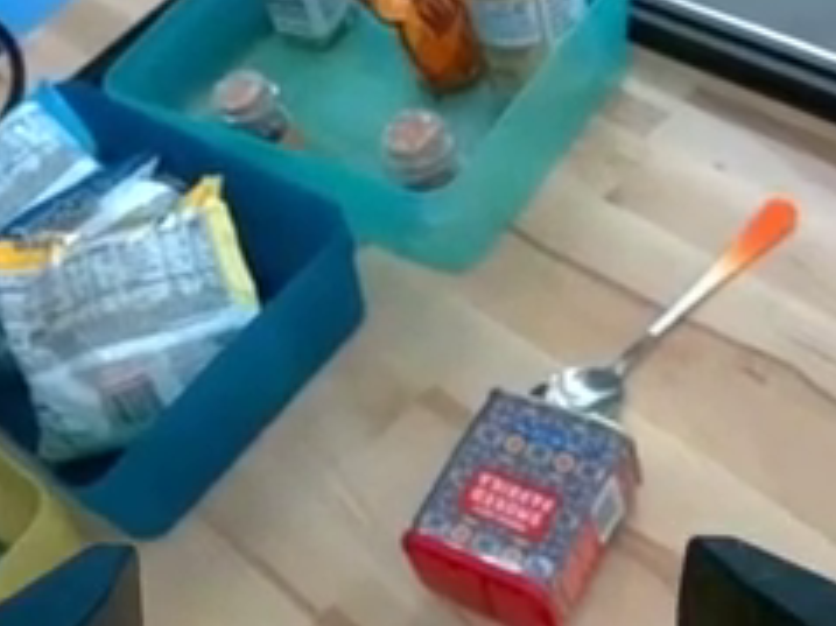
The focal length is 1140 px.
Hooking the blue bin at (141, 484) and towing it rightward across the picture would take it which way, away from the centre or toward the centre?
toward the centre
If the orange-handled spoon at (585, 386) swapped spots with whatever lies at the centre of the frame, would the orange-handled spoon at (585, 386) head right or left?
left
